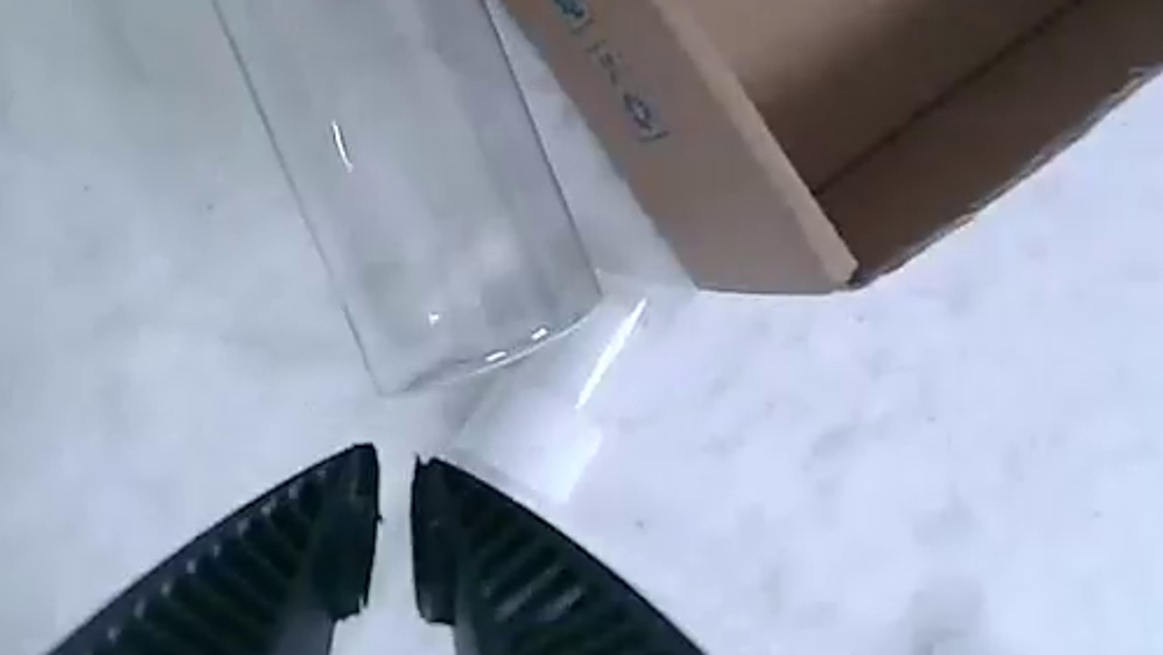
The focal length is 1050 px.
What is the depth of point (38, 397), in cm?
19.7
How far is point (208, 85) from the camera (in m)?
0.200
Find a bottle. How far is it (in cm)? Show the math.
Location: (355, 19)
Edge pixels: (254, 100), (481, 3)
Size in pixels = sqrt((481 - 254)^2 + (100 - 3)^2) = 247 px
True size: about 5.0 cm
Distance = focal length * true size / size in pixels = 1050 * 5.0 / 247 = 21.3 cm
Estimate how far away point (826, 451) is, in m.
0.234
